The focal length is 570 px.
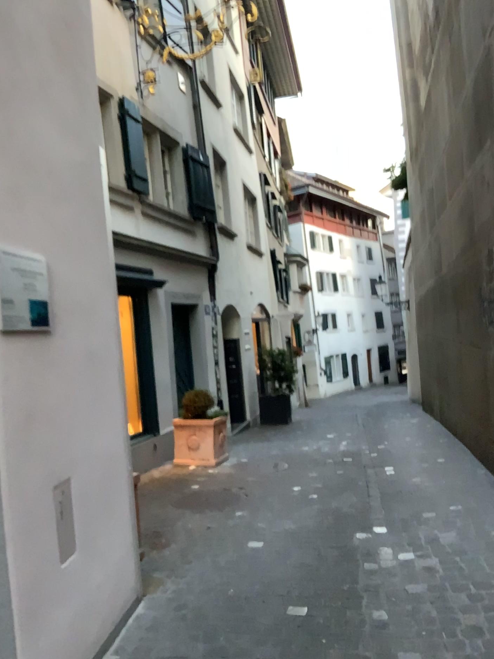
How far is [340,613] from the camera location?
110 inches

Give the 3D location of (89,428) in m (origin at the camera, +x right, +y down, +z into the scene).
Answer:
(-0.73, 0.45, 2.62)

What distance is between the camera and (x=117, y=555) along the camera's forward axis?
2.86m

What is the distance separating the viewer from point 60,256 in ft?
8.06

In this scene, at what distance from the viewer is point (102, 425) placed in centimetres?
278

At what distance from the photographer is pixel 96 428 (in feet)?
8.89

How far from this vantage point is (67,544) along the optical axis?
2.30 meters

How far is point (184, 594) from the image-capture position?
10.2ft

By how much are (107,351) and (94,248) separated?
21.3 inches

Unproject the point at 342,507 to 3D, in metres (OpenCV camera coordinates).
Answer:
(0.77, 1.43, 4.57)

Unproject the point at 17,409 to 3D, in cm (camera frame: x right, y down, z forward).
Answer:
(-81, 28, 201)

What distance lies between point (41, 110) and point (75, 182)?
0.40m

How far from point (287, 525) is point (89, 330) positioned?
2276mm

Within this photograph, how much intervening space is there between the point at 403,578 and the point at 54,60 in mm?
3200

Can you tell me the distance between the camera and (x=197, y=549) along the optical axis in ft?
12.3

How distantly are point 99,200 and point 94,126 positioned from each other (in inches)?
15.2

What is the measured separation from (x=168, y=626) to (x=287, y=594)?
65 cm

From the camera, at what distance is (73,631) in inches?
89.5
